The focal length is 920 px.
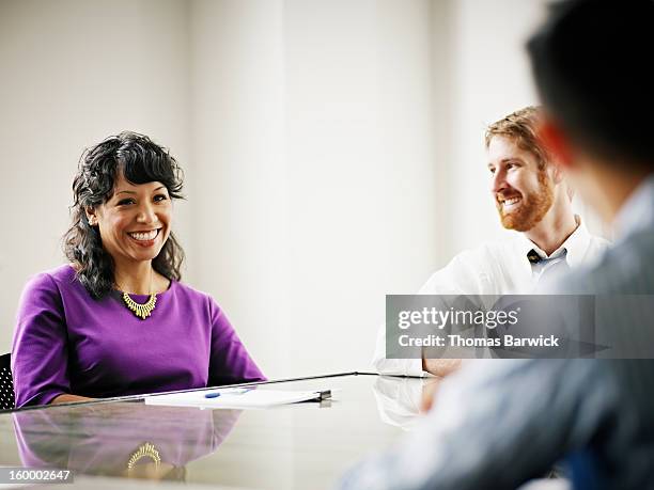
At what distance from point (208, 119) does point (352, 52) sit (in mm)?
809

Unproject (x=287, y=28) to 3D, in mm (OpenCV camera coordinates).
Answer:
(-182, -1010, 4266)

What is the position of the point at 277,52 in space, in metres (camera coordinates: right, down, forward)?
(-0.23, -0.90, 4.30)

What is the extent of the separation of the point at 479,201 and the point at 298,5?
124 cm

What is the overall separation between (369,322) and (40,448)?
124 inches

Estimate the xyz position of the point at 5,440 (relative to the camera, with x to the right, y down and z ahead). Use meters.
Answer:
(-0.47, 0.28, 1.33)

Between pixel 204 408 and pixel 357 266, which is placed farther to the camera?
pixel 357 266

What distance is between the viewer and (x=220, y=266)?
14.9 feet

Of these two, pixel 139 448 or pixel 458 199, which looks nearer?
pixel 139 448

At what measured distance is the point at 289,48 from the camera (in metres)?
4.27

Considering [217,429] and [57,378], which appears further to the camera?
[57,378]

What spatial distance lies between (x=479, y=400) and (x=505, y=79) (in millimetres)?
3825

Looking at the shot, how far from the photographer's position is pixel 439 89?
445 centimetres

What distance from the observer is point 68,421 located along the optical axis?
1503 mm

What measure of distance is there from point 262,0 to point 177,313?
7.78 ft

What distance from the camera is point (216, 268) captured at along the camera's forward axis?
14.9ft

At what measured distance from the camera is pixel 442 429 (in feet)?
1.61

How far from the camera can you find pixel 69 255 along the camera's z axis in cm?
242

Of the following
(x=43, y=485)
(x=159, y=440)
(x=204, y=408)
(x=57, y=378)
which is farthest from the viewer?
(x=57, y=378)

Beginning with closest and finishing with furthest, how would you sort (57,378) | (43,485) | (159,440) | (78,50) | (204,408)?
1. (43,485)
2. (159,440)
3. (204,408)
4. (57,378)
5. (78,50)

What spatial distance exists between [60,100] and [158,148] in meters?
1.67

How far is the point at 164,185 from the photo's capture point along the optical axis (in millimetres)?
2441

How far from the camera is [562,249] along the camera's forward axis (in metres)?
2.55
